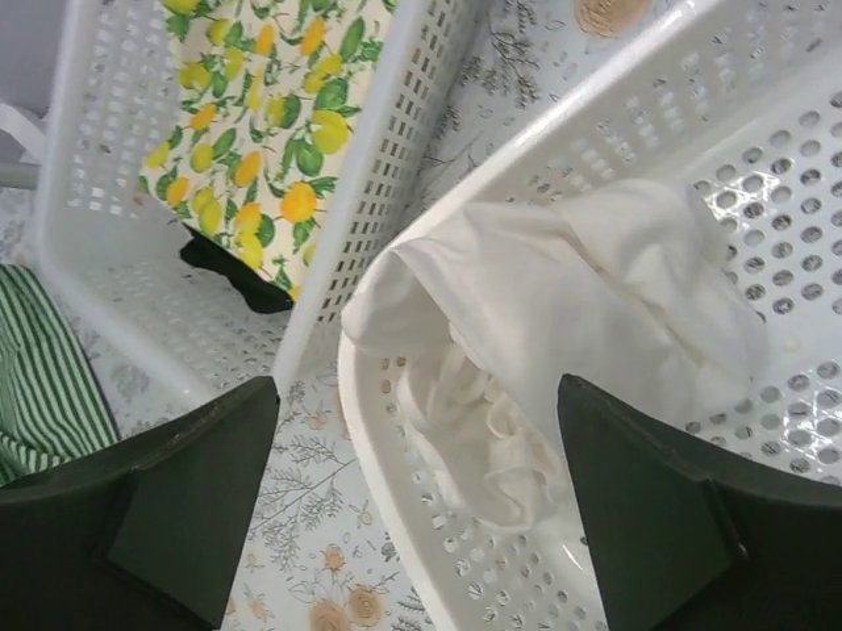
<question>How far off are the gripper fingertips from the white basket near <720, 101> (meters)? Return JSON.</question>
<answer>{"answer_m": 0.183}</answer>
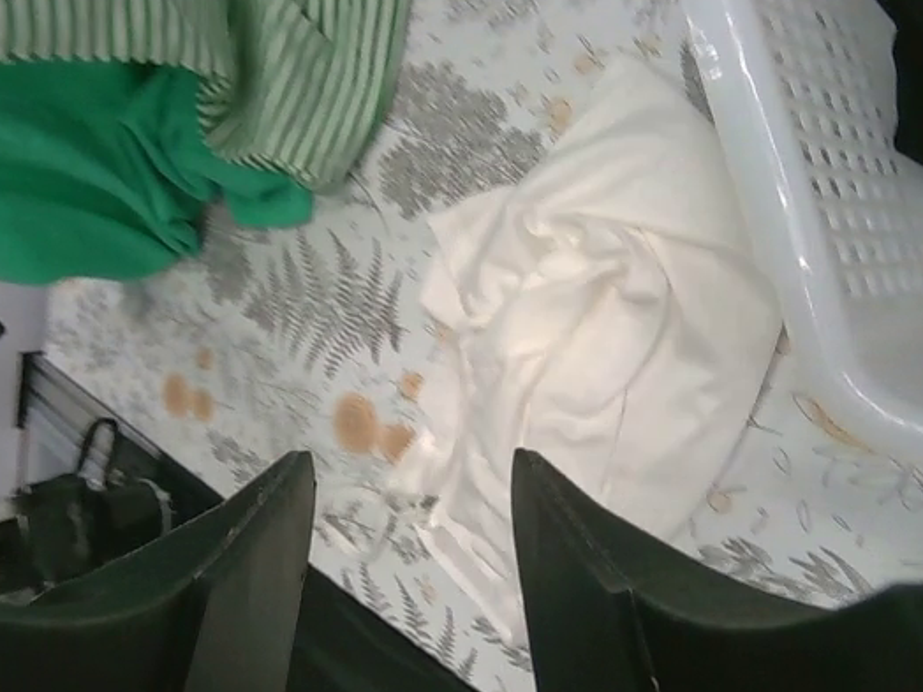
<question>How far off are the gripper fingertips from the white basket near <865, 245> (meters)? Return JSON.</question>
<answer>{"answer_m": 0.163}</answer>
